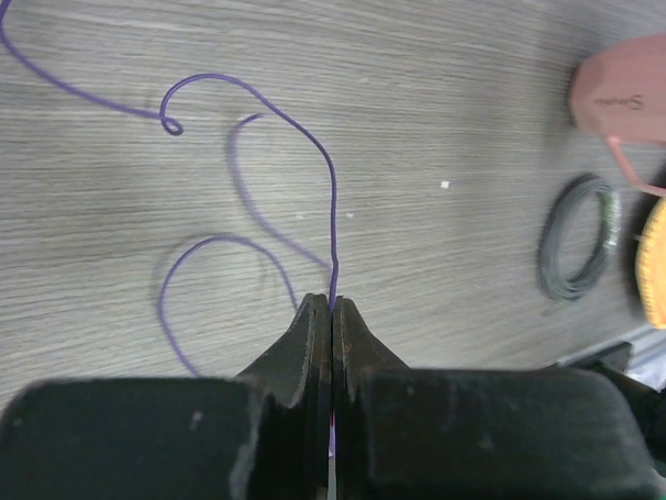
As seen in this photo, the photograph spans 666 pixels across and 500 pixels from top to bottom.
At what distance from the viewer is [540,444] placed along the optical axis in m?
0.030

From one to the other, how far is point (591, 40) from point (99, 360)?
1.370ft

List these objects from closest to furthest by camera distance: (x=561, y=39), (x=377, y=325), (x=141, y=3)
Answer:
(x=141, y=3) → (x=377, y=325) → (x=561, y=39)

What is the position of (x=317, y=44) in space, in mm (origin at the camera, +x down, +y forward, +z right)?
(-107, 223, -8)

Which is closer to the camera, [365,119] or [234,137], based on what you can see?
[234,137]

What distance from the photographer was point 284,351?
92mm

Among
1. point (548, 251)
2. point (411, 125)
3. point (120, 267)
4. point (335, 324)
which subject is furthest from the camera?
point (548, 251)

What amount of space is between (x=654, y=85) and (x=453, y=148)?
142 millimetres

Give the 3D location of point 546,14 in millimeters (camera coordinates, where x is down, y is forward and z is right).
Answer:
(-172, 310, 156)

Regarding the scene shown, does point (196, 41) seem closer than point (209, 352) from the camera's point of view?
Yes

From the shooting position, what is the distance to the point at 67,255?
7.35 inches

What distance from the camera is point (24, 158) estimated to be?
17.0cm

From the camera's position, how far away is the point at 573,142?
368mm

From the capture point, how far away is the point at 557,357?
0.450 meters

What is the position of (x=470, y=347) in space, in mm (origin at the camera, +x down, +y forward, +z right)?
(83, 361, 116)

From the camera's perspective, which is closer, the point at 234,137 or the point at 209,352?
the point at 234,137

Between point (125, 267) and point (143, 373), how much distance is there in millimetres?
56

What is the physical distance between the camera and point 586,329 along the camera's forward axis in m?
0.470

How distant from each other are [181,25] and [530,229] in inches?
12.00

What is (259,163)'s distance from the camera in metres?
0.223

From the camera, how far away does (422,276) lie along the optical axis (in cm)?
30.8

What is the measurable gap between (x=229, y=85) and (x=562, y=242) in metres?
0.333

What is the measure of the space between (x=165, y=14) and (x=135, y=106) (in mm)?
41
